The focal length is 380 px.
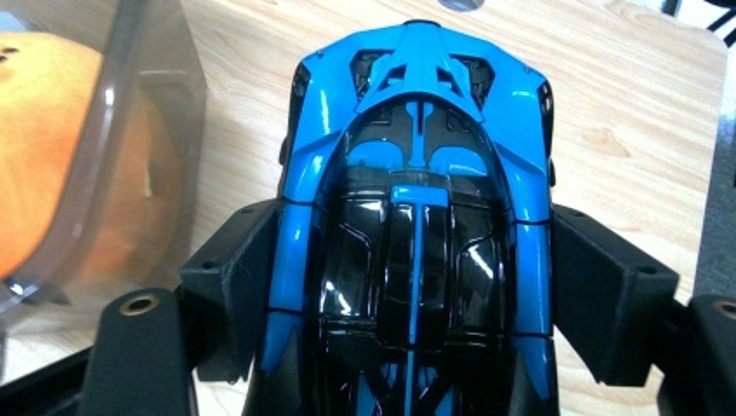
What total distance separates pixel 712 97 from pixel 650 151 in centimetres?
9.5

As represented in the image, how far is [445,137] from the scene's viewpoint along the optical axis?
8.2 cm

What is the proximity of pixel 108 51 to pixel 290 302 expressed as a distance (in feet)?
0.455

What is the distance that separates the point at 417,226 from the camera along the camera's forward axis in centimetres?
7.5

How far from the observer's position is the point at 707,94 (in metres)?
0.329

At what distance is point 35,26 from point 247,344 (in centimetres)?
39.5

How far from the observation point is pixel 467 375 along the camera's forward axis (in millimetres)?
74

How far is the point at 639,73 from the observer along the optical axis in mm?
334

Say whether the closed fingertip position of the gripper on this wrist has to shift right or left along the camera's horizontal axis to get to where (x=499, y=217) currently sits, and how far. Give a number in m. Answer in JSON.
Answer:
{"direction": "right", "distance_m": 0.019}

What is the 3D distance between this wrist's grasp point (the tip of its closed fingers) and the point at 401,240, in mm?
37

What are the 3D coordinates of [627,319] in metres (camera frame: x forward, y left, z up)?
(0.064, -0.044, -0.019)

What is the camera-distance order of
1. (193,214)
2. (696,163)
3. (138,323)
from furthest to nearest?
1. (696,163)
2. (193,214)
3. (138,323)

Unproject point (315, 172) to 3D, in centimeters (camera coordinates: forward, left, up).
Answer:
(7.9, 1.1, 0.7)

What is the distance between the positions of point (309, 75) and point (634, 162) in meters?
0.306

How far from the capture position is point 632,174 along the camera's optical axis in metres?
0.289

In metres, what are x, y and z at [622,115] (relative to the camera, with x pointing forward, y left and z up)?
(0.313, -0.213, 0.077)

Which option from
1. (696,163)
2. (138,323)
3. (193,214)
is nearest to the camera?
(138,323)

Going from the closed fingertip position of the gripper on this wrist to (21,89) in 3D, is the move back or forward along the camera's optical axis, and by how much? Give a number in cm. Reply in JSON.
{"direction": "forward", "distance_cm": 4.8}

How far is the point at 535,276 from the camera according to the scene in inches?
2.95

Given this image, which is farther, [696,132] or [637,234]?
[696,132]

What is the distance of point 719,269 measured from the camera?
0.908m

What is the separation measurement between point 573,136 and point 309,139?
0.286m

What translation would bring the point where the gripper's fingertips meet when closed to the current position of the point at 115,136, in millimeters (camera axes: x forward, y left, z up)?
(22, 99, 32)

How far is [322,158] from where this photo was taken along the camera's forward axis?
0.080 meters

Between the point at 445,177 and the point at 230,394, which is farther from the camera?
the point at 230,394
